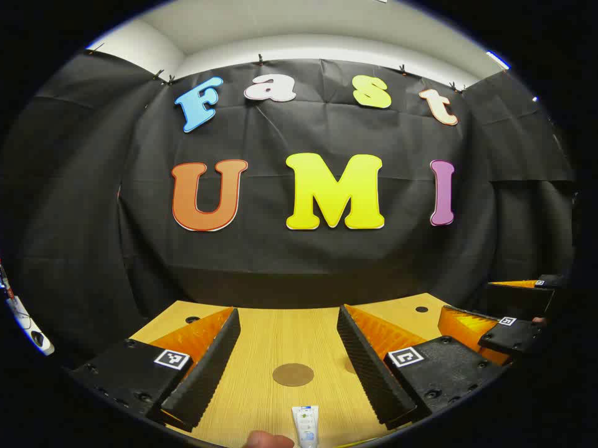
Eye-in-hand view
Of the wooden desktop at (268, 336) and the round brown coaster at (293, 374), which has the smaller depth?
The round brown coaster is closer.

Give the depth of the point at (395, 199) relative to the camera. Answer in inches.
Depth: 25.8 inches.

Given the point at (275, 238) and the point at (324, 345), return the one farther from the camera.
The point at (275, 238) is further.

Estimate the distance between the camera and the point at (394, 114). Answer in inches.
About 26.6 inches from the camera.

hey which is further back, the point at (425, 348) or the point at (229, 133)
The point at (229, 133) is more distant.

